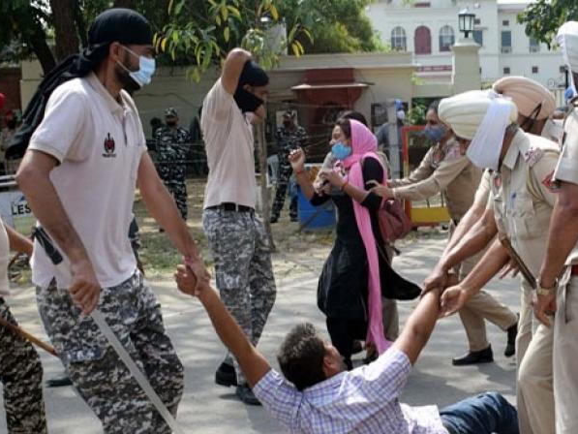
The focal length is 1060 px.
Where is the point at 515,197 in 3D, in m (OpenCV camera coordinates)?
(0.95, -0.08, 4.40)

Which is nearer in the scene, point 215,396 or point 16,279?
point 215,396

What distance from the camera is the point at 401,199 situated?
23.8 ft

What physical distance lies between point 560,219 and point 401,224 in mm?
3013

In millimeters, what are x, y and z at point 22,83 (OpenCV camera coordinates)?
(-6696, -3349, 26824)

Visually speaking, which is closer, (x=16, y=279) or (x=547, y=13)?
(x=16, y=279)

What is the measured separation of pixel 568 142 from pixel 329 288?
290 centimetres

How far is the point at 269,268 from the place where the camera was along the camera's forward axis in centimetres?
651

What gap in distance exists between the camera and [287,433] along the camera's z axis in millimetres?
5549

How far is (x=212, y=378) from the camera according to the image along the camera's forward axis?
22.5 ft

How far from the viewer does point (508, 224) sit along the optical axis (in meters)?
4.47

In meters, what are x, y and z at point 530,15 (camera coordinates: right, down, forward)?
(5.22, -4.35, 22.79)

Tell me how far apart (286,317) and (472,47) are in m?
24.9

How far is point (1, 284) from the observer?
16.3 ft

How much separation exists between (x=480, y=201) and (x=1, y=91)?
81.3 feet

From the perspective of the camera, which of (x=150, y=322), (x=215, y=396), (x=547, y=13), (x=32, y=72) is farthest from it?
(x=32, y=72)

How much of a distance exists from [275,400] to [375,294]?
3041 millimetres

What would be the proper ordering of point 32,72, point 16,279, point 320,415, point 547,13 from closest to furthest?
point 320,415
point 16,279
point 547,13
point 32,72

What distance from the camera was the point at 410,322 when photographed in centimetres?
383

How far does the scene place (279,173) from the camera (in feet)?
57.0

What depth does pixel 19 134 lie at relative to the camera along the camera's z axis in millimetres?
4079

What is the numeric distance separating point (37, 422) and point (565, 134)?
2.69m

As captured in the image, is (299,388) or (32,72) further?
(32,72)
